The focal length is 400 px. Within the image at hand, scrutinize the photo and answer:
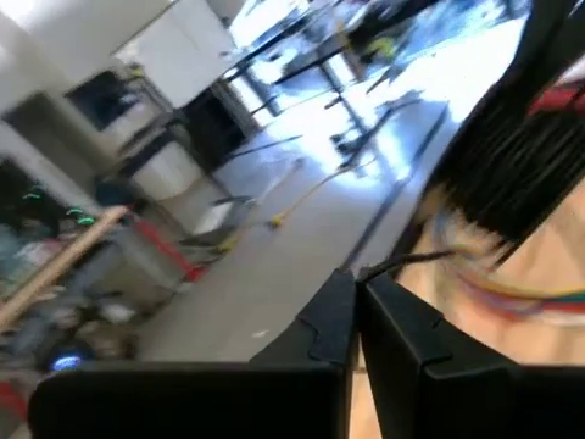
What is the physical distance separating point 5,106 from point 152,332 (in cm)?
247.8

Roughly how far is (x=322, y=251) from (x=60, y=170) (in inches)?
106.46

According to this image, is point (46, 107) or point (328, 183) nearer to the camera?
point (328, 183)

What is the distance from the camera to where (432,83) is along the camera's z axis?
10.253ft

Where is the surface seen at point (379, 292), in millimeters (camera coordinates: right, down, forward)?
(19, 16, 86)

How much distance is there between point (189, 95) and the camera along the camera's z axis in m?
4.138

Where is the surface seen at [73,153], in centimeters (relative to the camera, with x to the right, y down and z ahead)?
(-196.8, -59.8, 365.1)

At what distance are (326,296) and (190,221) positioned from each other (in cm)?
378.0

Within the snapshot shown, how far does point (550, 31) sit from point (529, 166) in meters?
0.043

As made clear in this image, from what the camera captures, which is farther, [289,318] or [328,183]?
[328,183]

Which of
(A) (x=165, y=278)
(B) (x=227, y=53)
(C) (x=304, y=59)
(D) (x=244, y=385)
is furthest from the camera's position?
(B) (x=227, y=53)

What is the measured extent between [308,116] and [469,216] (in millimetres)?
4359

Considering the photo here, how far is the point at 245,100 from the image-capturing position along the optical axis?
14.765 feet

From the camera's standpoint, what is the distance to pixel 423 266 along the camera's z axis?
0.464 m

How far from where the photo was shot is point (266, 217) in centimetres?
311.5

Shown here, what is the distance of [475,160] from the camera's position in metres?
0.126

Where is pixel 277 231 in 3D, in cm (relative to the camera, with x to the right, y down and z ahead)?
(-10.3, 8.3, 280.1)

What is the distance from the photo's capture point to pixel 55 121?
12.076 feet

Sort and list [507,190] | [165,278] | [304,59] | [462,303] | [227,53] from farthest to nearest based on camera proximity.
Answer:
[227,53], [165,278], [304,59], [462,303], [507,190]

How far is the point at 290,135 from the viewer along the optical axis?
13.997 ft

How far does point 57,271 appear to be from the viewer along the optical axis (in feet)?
7.974

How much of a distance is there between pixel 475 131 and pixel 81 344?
9.080 feet

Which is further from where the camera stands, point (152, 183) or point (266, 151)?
point (266, 151)
